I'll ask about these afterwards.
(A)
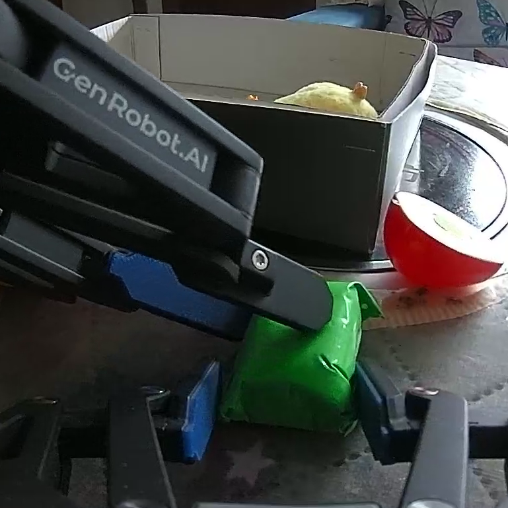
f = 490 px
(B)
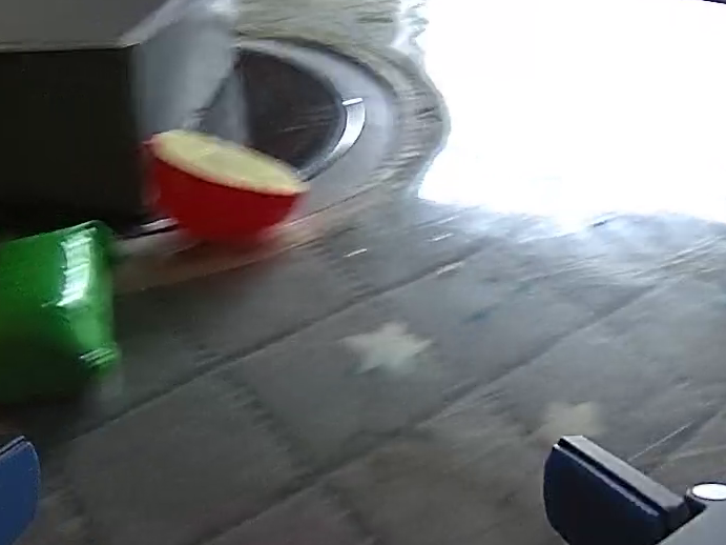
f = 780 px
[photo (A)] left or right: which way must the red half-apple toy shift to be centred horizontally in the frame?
left
